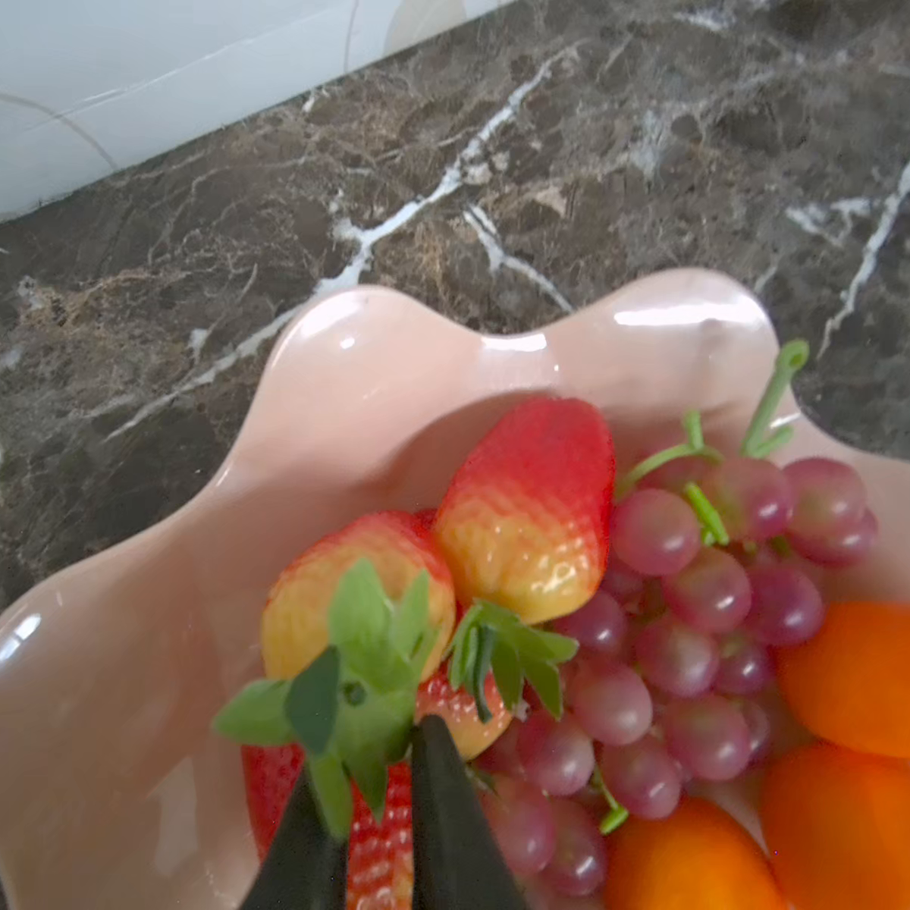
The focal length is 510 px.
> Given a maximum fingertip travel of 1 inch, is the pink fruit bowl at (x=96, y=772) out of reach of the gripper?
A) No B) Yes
B
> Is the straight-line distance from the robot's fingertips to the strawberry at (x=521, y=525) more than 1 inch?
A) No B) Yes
B
